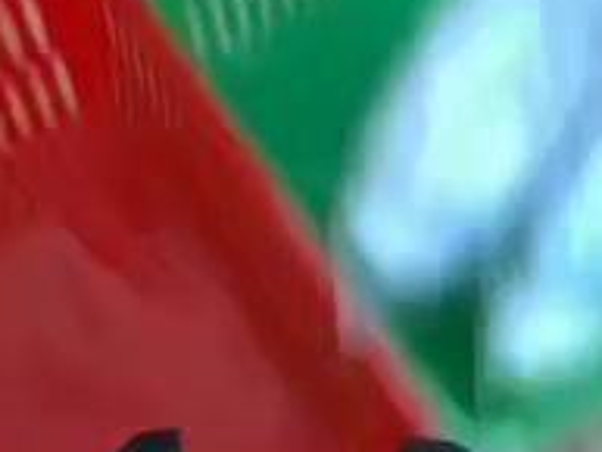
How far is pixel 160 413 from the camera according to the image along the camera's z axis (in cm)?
24.6

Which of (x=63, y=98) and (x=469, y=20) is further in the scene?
(x=63, y=98)

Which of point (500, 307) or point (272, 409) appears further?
point (272, 409)

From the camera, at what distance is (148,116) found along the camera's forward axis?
0.251 m

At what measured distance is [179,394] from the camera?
0.813ft

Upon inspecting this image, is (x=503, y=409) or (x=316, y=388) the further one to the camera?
(x=316, y=388)

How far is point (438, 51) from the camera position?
0.199 metres

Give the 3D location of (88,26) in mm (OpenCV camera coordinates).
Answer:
(-54, -50, 256)

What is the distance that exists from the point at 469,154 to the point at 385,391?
0.047 m

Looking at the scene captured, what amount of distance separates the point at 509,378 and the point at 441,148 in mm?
46

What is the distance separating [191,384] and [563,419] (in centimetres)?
9.5

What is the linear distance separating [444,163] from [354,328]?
0.035 m

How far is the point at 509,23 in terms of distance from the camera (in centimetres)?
19.4

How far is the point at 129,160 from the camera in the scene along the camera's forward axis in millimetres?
272

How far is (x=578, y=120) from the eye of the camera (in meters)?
0.187

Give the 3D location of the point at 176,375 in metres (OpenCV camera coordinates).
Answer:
(-0.032, 0.038, 0.250)

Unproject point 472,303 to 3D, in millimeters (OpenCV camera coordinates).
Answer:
(34, 16, 207)

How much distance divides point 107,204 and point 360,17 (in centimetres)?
9.0

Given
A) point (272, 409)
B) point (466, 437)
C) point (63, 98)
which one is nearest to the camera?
point (466, 437)

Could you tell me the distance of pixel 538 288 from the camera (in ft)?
0.652

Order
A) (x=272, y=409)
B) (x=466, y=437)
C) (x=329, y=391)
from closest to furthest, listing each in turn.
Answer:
(x=466, y=437) < (x=329, y=391) < (x=272, y=409)

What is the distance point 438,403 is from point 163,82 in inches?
3.77

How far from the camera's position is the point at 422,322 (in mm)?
200
